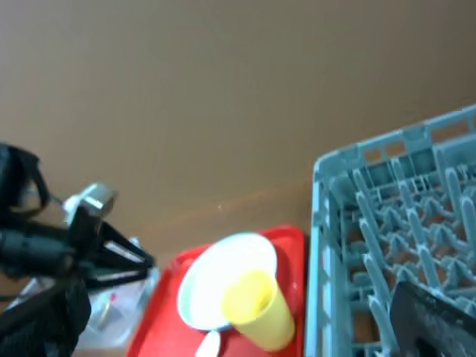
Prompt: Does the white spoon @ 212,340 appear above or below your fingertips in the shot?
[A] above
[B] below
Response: B

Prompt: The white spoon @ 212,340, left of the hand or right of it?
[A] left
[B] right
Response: A

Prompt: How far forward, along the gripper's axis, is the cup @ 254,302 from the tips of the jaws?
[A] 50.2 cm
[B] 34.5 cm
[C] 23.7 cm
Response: C

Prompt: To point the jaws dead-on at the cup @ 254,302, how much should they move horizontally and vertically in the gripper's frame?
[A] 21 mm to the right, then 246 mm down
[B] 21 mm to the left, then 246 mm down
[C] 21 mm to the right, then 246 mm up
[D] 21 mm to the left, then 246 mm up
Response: A

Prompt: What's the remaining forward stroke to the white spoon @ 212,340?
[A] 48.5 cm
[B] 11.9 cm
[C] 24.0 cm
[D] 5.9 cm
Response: C

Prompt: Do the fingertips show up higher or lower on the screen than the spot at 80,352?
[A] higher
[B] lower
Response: A

